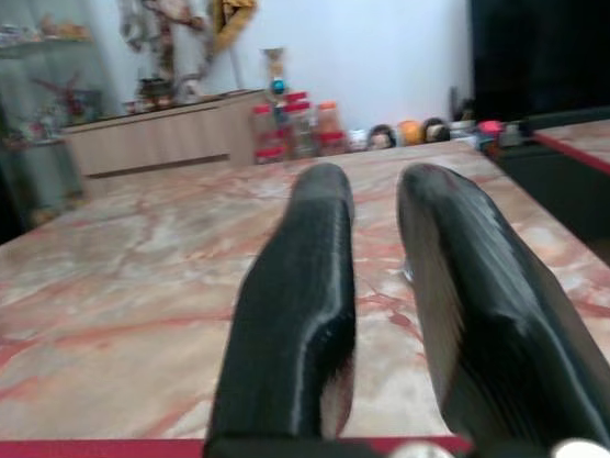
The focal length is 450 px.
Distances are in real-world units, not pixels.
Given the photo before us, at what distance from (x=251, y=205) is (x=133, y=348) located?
0.382 m

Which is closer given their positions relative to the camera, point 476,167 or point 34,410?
point 34,410

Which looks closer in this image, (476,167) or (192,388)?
(192,388)

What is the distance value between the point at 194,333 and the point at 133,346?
0.048 metres

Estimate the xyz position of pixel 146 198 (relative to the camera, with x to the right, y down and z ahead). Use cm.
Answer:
(-32.4, -6.3, 90.8)

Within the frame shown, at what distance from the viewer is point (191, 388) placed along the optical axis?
0.287 m

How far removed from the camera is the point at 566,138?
922 mm

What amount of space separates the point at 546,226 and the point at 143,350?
1.270 feet

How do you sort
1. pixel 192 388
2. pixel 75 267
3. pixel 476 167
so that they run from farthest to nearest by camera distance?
pixel 476 167
pixel 75 267
pixel 192 388

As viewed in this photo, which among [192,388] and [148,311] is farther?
[148,311]

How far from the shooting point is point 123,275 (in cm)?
50.5

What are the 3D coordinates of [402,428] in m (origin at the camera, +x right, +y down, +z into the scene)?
(0.049, 0.100, 0.223)

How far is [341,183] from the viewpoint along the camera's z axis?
8.9 centimetres

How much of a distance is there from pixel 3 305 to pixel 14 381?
0.181m

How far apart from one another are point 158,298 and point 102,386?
5.06 inches

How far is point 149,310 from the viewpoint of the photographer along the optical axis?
0.408 metres

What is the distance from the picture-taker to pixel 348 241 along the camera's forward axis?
7.4 centimetres

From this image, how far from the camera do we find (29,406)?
301 millimetres

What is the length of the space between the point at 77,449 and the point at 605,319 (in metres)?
0.337

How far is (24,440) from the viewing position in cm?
27.3

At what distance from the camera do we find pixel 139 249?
1.921ft

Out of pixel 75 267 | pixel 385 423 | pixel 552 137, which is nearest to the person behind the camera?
pixel 385 423

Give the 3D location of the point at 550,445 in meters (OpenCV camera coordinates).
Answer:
(0.036, 0.032, 0.064)
